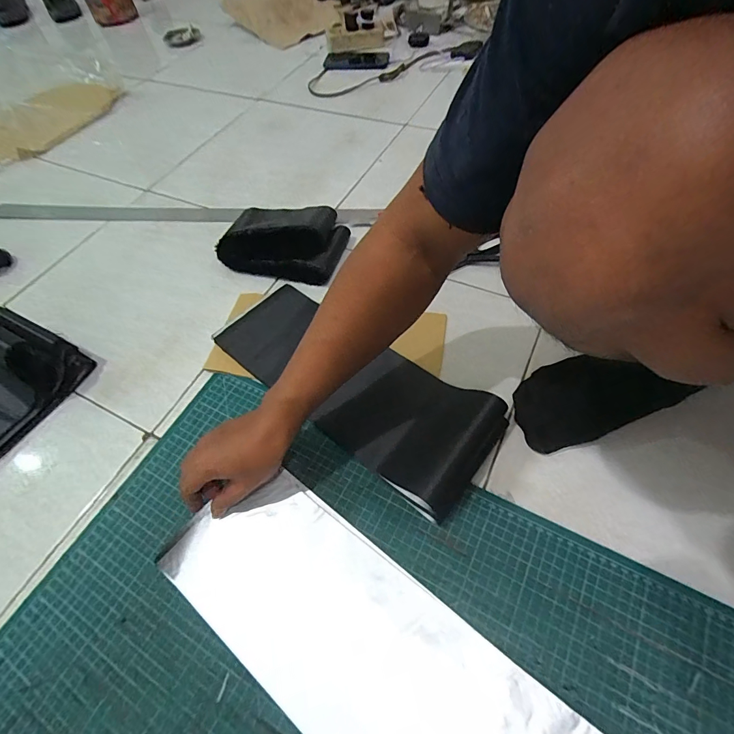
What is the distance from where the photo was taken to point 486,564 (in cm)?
38.3

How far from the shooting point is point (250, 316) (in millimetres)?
561

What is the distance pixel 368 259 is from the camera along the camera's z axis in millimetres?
330

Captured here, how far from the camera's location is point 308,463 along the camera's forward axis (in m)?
0.450

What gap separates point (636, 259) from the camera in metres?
0.140

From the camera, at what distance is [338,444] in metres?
0.461

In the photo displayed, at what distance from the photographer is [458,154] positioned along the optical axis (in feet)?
0.802

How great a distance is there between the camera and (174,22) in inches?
47.11

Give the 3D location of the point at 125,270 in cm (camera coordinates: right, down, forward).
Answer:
(-40.3, -16.0, 64.0)

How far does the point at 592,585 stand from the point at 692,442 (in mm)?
204

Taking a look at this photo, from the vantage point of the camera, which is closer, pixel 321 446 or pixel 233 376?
pixel 321 446

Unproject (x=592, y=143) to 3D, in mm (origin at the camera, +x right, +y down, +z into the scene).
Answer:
(84, -83, 143)

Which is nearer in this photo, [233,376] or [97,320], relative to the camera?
[233,376]

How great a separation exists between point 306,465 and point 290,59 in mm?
1167

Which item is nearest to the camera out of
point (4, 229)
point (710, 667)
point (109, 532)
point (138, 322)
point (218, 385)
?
point (710, 667)

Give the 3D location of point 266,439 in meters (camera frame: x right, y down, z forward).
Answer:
(-0.098, 0.071, 0.374)

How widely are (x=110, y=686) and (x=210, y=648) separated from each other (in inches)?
3.58

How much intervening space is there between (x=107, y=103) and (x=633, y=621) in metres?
1.363

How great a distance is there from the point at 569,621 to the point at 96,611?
45.7cm

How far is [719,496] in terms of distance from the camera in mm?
401

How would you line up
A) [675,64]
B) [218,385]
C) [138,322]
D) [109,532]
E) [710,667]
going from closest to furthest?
[675,64], [710,667], [109,532], [218,385], [138,322]

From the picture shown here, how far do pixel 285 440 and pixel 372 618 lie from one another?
209mm

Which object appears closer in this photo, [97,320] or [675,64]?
[675,64]
